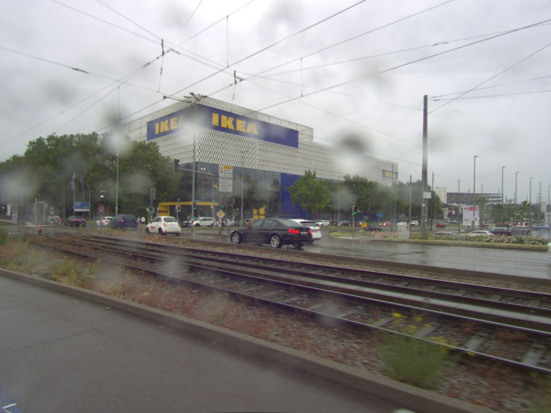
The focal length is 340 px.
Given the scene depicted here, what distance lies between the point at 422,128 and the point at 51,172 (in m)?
75.7

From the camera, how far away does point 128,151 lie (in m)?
68.8

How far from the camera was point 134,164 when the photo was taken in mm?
67885

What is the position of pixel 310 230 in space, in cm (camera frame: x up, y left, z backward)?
(-107, -157, -1571)

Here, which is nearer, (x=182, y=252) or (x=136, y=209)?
(x=182, y=252)

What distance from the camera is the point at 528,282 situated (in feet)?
28.6

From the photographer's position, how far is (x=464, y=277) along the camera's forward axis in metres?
9.55

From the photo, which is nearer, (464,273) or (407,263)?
(464,273)

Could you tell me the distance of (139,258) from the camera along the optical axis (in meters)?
13.3

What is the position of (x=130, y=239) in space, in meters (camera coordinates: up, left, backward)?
(-2.30, 10.42, -24.09)

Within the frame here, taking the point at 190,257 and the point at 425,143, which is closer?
the point at 190,257

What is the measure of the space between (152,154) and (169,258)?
2361 inches

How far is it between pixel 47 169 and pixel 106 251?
71.1m

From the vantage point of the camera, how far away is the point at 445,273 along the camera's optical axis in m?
9.99

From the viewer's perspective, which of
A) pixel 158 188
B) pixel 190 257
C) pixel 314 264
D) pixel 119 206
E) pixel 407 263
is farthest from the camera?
pixel 158 188

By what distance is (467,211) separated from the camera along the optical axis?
77.8m

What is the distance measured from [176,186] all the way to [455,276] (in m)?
68.3

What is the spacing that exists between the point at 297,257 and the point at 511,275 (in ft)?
22.3

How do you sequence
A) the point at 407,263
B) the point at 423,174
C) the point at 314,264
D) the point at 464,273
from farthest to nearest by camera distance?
the point at 423,174 → the point at 314,264 → the point at 407,263 → the point at 464,273

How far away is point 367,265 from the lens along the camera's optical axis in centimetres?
1164

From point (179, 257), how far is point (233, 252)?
108 inches

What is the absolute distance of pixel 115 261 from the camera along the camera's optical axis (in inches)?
516

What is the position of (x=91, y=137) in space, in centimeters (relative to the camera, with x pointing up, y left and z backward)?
(1522, 4220, -7590)
